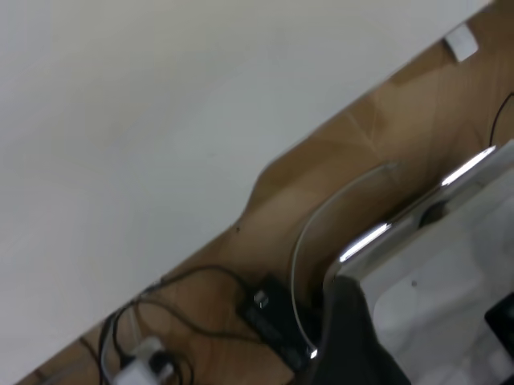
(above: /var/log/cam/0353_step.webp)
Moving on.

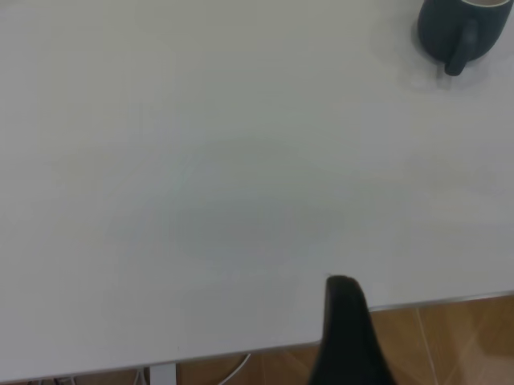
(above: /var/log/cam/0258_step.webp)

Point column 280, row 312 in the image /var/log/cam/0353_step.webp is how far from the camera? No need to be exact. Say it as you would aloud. forty-five inches
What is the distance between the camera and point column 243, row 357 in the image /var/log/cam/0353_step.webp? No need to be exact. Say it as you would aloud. forty-six inches
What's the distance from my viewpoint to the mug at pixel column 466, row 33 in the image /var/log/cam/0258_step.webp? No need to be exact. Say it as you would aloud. nineteen inches
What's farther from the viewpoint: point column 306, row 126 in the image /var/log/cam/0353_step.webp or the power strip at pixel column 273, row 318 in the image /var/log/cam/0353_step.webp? the power strip at pixel column 273, row 318 in the image /var/log/cam/0353_step.webp
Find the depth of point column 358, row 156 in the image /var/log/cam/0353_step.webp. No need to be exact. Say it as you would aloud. forty-eight inches
